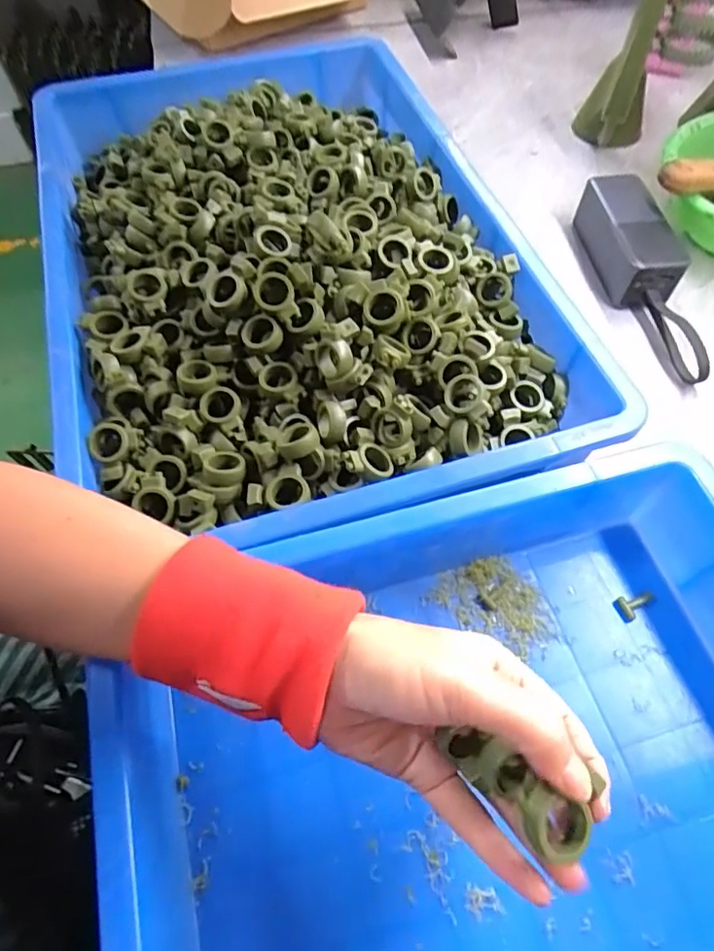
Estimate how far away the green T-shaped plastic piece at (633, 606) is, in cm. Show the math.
Opposite edges: (621, 619), (650, 592)
Physical span ≈ 2.6 cm
Apparent span = √((650 − 621)² + (619 − 592)²) = 40 px
Focal length ≈ 560 px
Depth = focal length × physical span / apparent span = 560 × 2.6 / 40 = 36.4 cm
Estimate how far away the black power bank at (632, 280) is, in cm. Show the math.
Opposite edges: (596, 176), (698, 383)
Physical span ≈ 20.9 cm
Apparent span = √((698 − 596)² + (383 − 176)²) = 231 px
Depth = focal length × physical span / apparent span = 560 × 20.9 / 231 = 50.7 cm
